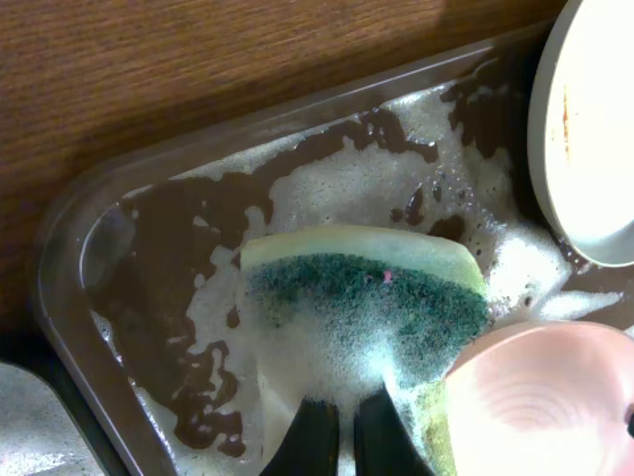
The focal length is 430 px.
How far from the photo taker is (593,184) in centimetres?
25.7

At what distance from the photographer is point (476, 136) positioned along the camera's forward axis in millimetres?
201

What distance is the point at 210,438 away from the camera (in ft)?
0.603

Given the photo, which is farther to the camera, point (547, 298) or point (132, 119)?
point (547, 298)

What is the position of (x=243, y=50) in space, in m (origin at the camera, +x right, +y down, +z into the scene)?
(-0.029, -0.075, 0.175)

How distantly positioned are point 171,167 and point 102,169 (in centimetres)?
2.2

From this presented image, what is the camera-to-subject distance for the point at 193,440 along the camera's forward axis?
182mm

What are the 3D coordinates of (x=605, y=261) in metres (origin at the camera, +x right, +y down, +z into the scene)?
(0.171, 0.014, 0.239)

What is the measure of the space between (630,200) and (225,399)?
0.917 ft

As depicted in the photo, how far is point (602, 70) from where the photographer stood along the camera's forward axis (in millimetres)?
241

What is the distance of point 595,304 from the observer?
0.269 meters

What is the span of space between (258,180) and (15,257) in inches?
3.52

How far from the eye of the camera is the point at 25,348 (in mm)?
164

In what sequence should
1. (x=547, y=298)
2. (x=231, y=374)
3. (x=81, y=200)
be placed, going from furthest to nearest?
(x=547, y=298)
(x=231, y=374)
(x=81, y=200)

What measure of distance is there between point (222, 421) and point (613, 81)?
0.945ft

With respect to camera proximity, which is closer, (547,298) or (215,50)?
(215,50)

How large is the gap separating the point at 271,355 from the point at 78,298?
0.315ft

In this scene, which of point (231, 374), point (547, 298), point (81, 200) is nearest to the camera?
point (81, 200)

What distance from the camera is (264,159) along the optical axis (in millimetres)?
168

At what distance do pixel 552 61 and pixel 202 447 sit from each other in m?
0.230

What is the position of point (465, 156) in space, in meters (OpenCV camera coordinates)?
(0.072, -0.039, 0.201)

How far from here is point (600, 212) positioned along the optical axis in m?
0.261

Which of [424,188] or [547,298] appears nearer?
[424,188]
